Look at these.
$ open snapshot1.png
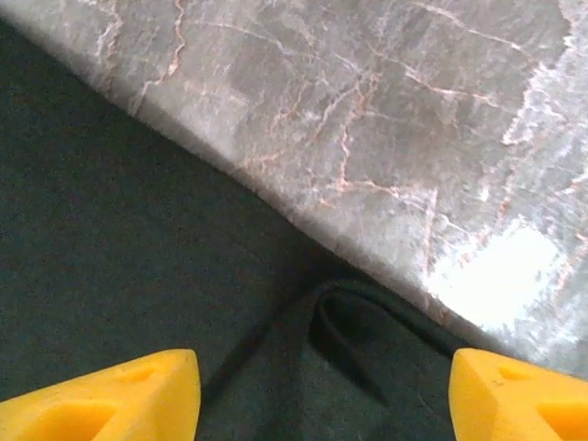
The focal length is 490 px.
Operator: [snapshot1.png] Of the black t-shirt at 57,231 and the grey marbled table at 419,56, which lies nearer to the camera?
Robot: The grey marbled table
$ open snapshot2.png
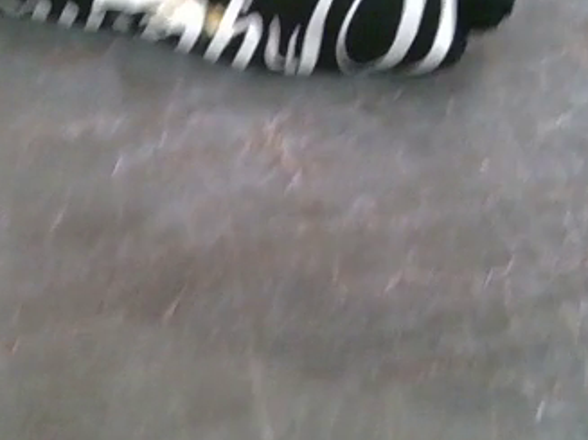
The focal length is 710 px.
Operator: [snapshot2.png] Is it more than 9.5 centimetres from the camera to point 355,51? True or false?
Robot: True
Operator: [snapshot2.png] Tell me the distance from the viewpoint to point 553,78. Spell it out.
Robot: Twenty centimetres
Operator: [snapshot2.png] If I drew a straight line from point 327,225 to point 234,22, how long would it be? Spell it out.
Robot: Six centimetres
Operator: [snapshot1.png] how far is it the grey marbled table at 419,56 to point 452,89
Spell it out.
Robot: One centimetre
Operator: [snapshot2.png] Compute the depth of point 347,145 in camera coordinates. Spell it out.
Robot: Nineteen centimetres
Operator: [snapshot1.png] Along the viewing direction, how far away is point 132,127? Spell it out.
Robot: Thirteen centimetres
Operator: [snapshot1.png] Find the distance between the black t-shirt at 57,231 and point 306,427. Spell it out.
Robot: Nine centimetres
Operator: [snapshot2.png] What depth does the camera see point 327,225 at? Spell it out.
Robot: Eighteen centimetres
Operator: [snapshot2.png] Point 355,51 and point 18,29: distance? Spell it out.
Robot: Eleven centimetres
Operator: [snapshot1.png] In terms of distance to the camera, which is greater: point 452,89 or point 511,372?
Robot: Point 452,89
